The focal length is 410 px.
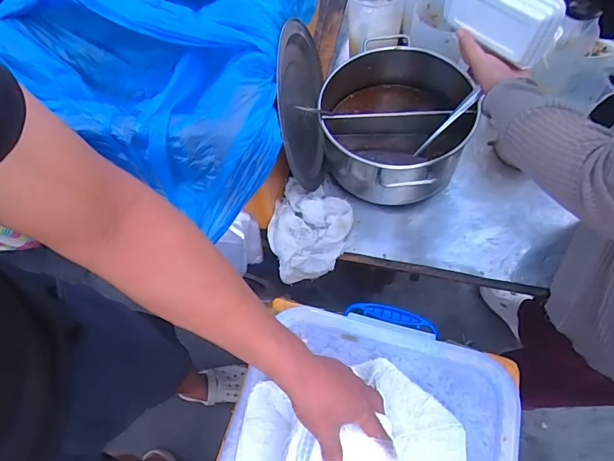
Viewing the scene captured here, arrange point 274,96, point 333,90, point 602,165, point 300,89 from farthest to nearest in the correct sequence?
point 333,90, point 300,89, point 274,96, point 602,165

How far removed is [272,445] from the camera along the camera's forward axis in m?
0.56

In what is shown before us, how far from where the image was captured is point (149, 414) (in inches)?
49.47

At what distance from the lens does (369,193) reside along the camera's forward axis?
86.5cm

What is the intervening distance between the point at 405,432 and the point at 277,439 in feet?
0.57

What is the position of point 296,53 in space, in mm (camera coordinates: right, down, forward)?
(-21, -343, 800)

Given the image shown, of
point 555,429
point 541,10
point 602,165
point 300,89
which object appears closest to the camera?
point 602,165

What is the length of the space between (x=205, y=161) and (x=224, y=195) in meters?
0.06

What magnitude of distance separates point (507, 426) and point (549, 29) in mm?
519

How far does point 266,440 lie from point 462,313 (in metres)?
1.07

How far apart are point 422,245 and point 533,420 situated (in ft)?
2.72

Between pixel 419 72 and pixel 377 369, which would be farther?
pixel 419 72

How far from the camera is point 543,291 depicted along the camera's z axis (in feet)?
2.60

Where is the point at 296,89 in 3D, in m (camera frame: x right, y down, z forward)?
(-0.022, -0.293, 0.855)

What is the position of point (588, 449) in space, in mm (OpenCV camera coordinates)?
(844, 657, 1237)

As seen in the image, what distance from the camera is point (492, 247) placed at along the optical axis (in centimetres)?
83.1

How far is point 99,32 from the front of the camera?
34.68 inches

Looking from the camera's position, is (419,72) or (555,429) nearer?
(419,72)

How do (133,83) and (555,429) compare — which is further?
(555,429)

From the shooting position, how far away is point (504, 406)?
0.56 m

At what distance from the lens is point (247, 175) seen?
0.61m

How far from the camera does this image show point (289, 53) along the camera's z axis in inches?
30.56

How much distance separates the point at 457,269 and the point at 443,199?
16.4cm
